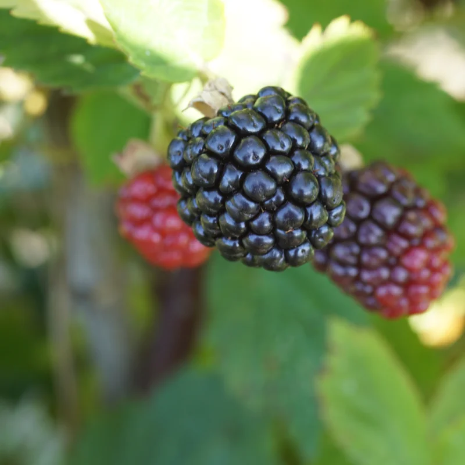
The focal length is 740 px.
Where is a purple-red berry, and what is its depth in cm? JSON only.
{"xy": [389, 243], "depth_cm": 10.0}
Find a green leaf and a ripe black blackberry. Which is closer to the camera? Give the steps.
Green leaf: at (274, 339), depth ≈ 14.7 cm
Ripe black blackberry: at (260, 181), depth ≈ 8.4 cm
Comparison: 8.4 < 14.7
Closer: ripe black blackberry
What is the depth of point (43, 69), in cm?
9.8
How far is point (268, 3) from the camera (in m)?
0.095
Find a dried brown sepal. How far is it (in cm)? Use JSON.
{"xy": [136, 158], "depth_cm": 10.5}
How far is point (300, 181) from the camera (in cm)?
8.5
